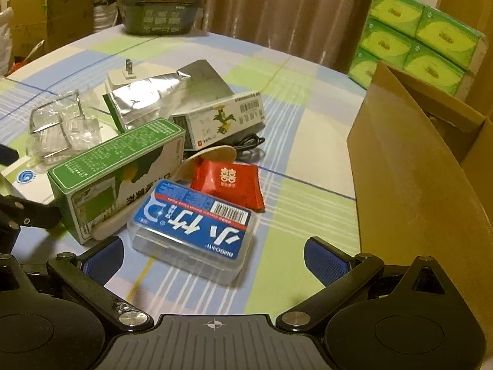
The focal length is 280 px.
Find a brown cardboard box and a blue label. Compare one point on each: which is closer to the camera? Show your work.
Brown cardboard box: at (432, 165), depth: about 14.3 cm
Blue label: at (189, 216), depth: about 19.3 cm
Compare the depths: 14.3 < 19.3
Closer to the camera: brown cardboard box
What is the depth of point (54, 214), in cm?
17.8
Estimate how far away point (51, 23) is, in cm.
90.0
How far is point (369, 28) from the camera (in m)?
0.497
